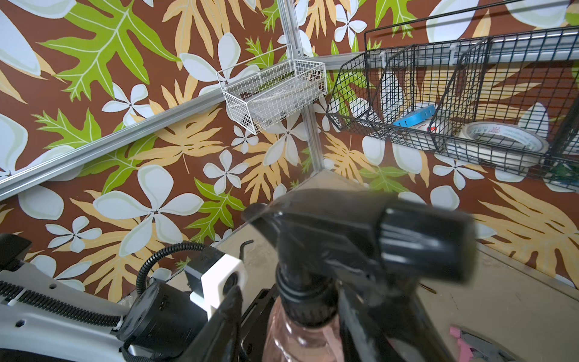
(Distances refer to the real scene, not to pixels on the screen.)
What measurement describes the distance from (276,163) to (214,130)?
10.35 inches

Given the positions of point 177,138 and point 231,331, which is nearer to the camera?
point 231,331

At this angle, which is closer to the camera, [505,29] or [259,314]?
[259,314]

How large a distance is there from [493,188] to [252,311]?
51.7 cm

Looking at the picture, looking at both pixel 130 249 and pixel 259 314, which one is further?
pixel 130 249

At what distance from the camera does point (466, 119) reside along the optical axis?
14.50 inches

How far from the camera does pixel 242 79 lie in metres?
0.606

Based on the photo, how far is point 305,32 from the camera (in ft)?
2.027

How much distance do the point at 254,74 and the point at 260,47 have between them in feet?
0.287

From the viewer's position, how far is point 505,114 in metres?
0.343

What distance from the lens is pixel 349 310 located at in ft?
0.251

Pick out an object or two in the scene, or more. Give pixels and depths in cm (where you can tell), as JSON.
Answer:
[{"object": "pink-and-grey spray nozzle", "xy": [463, 341], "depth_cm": 34.6}, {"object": "black spray nozzle", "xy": [359, 238]}]

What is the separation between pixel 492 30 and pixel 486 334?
469mm

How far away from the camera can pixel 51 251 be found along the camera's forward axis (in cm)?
50.1

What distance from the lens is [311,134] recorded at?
825mm

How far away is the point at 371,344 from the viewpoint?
6.2 cm

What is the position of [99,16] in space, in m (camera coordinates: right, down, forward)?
(-0.390, -0.315, 0.417)

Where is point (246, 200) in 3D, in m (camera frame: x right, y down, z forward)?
(-0.160, 0.071, 0.777)
